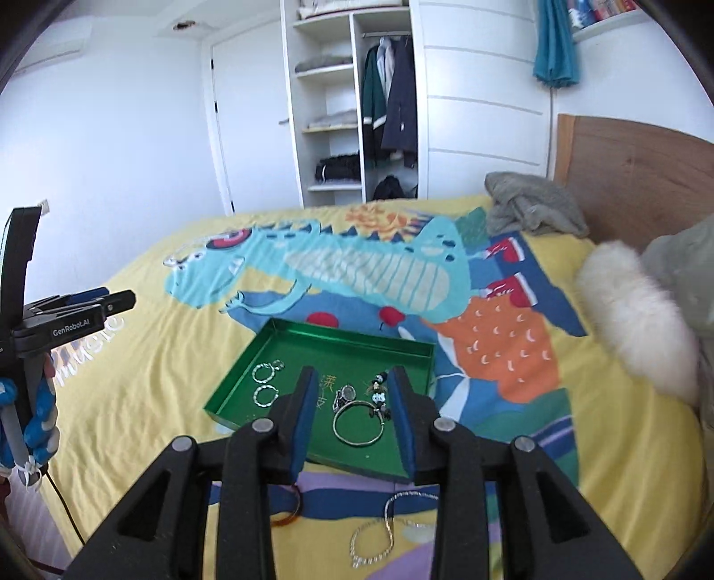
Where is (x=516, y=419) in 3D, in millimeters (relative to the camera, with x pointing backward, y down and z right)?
(-288, 157, 215)

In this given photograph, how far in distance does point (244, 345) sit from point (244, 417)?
0.510 feet

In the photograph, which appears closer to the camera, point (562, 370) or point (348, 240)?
point (562, 370)

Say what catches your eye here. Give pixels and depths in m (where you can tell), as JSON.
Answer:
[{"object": "bead bracelet", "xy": [379, 393]}, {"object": "silver chain", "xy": [379, 542]}, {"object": "green tray", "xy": [344, 337], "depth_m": 0.466}, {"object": "silver bangle", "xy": [359, 428]}, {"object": "amber ring", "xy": [288, 518]}, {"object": "watch", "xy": [346, 394], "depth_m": 0.383}]

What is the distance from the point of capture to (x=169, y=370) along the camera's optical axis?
0.429 metres

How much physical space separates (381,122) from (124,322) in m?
1.503

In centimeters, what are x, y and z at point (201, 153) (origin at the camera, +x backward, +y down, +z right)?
(-196.1, -134.5, -138.5)

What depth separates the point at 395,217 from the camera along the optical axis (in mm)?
949

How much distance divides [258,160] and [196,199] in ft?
2.155

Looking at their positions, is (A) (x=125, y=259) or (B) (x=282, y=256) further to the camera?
(A) (x=125, y=259)

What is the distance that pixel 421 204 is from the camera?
3.551ft

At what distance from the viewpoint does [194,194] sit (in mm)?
2010

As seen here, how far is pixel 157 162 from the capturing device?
1.531 m

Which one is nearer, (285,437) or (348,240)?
(285,437)

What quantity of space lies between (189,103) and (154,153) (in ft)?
2.013

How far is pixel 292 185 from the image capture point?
2133mm

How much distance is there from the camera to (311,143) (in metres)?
1.537

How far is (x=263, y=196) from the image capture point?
2266mm
